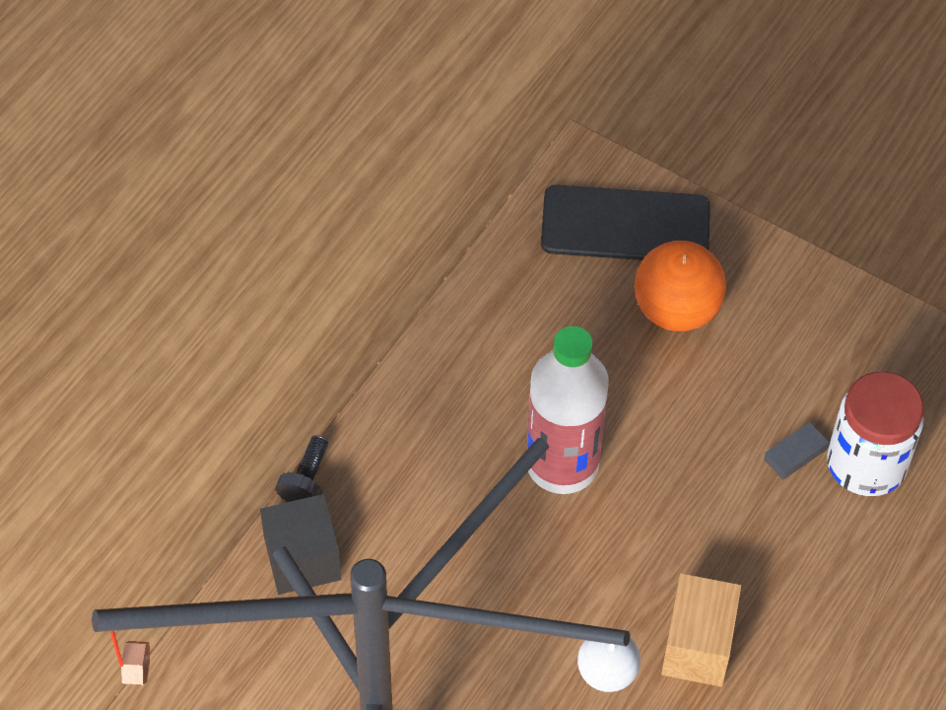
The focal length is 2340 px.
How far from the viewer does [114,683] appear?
2546 mm

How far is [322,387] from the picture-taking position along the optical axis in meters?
2.747

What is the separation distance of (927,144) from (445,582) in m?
1.264

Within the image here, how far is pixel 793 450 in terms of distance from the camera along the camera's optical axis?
1979 millimetres

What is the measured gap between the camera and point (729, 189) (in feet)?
9.525

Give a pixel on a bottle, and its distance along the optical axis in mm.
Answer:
[568,412], 1855 mm

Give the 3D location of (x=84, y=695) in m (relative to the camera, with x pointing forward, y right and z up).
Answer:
(2.538, -0.422, -0.370)

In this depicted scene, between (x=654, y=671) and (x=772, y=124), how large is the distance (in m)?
1.226

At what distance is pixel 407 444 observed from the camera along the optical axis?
1.993m

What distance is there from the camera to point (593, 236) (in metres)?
2.098

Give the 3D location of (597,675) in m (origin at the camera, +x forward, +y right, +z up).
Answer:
(1.422, 0.076, -0.195)

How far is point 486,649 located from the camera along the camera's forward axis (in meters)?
1.893

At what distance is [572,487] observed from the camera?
1961 millimetres

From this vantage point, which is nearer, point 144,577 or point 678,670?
point 678,670

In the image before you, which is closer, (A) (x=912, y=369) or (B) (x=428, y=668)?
(B) (x=428, y=668)

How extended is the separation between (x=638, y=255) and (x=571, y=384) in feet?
0.922

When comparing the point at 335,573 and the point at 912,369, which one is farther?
the point at 912,369

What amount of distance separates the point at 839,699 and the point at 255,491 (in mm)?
973
